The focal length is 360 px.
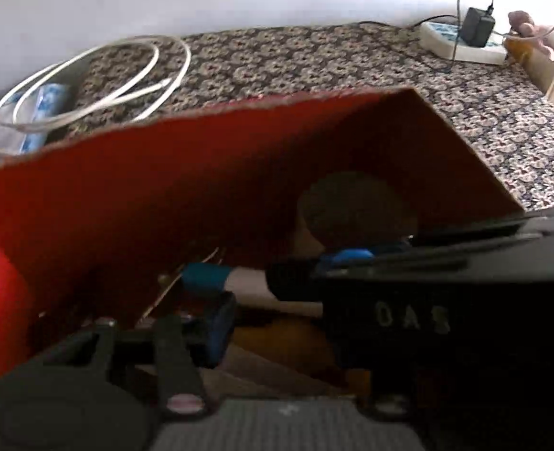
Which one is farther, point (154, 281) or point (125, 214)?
point (154, 281)

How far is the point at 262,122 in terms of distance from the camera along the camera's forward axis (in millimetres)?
188

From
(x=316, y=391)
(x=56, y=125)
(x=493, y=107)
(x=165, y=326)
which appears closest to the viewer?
(x=165, y=326)

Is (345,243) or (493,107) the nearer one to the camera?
(345,243)

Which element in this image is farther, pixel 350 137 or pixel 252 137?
pixel 350 137

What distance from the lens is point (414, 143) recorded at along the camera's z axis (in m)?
0.212

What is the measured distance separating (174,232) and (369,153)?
14.3 cm

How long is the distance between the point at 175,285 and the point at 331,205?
0.119m

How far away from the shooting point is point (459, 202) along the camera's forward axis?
0.188m

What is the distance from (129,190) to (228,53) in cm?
34.8

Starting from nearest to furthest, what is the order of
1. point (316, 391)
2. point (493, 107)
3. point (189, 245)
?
point (316, 391) → point (189, 245) → point (493, 107)

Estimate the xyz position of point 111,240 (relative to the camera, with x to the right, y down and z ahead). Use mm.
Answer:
(-108, 10, 216)

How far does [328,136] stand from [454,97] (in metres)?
0.334

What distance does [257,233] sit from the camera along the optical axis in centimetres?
26.4

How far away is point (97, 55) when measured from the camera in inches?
17.89

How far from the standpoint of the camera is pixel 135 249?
231 millimetres

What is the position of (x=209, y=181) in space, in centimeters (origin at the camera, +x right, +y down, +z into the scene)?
(-4.0, -2.6, 21.0)

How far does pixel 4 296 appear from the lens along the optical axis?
0.176 meters

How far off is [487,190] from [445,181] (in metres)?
0.033

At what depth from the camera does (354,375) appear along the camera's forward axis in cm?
17.9

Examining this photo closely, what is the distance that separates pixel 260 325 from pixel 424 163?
14.1 centimetres

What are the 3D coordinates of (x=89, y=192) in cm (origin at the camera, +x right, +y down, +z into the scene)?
(-10.6, -1.8, 18.1)

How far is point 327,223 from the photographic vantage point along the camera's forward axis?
0.741 ft
